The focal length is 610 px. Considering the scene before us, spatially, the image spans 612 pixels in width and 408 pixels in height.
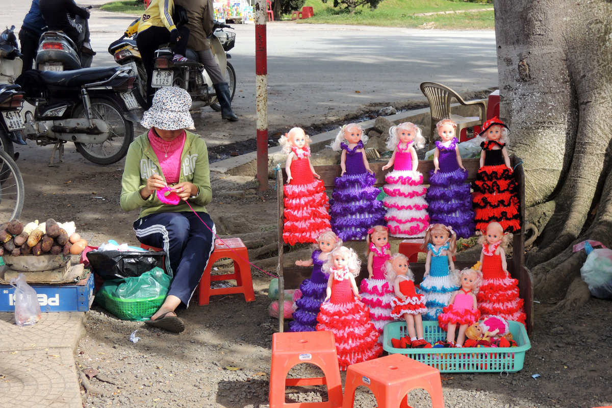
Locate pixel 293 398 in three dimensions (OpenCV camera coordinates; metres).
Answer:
(-0.07, 1.02, 3.20)

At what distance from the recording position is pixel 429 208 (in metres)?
3.78

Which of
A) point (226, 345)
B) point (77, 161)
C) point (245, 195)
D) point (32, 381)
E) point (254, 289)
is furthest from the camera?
point (77, 161)

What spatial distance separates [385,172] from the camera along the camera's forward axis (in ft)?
12.5

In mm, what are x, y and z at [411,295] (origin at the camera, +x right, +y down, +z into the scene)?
(603, 524, 3482)

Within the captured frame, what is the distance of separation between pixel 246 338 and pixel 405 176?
1.41 meters

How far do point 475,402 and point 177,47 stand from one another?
6.22 meters

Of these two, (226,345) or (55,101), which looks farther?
(55,101)

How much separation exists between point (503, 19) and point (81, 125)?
4623mm

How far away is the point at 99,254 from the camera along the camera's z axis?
155 inches

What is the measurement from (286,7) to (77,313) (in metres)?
31.4

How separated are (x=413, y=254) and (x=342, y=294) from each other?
3.95 feet

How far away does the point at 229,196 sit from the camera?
6.36m

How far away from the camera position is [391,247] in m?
4.65

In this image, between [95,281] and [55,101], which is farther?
[55,101]

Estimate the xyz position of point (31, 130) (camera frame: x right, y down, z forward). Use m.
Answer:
(-3.07, -0.82, 6.81)

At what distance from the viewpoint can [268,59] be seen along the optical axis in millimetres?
15234

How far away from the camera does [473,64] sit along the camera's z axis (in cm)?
1518

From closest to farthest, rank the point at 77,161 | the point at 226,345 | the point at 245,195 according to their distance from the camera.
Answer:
the point at 226,345, the point at 245,195, the point at 77,161

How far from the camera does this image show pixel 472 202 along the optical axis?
3768mm

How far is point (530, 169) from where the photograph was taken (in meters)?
4.41

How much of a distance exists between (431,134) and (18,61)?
5.21 meters
